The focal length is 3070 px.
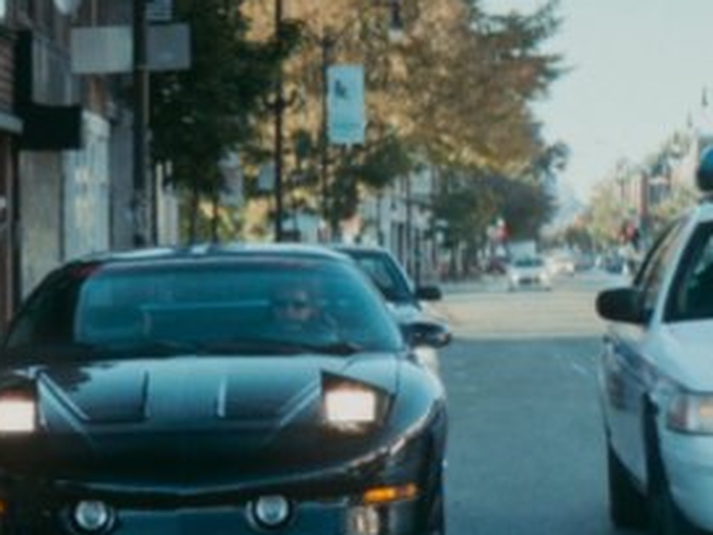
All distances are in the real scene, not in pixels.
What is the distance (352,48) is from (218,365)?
61965 mm

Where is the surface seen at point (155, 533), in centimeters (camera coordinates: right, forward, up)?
(-68, 1048, -91)

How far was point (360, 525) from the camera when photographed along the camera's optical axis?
35.0 ft

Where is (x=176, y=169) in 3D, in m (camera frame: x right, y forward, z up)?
(-2.84, 48.66, 1.56)

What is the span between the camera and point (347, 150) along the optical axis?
7491cm

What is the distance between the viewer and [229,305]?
1225 cm

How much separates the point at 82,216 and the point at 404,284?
24495 mm

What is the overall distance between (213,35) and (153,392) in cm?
3691

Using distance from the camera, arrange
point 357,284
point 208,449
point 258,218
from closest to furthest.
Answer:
point 208,449, point 357,284, point 258,218

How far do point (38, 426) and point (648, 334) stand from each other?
2.95 metres

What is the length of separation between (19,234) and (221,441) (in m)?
31.6

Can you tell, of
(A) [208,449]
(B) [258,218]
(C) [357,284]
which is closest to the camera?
(A) [208,449]

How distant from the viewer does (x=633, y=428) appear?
1286 centimetres

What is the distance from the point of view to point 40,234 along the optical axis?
4403 cm

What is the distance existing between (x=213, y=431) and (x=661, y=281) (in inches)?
116

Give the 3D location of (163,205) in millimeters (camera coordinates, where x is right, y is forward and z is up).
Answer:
(-3667, 58497, 1178)

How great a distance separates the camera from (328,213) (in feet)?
237

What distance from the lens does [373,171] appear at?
72.3 meters

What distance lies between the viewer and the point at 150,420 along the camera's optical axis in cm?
1068

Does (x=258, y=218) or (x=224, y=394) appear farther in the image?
(x=258, y=218)

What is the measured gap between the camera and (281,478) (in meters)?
10.6

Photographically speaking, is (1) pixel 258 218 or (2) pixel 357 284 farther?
(1) pixel 258 218
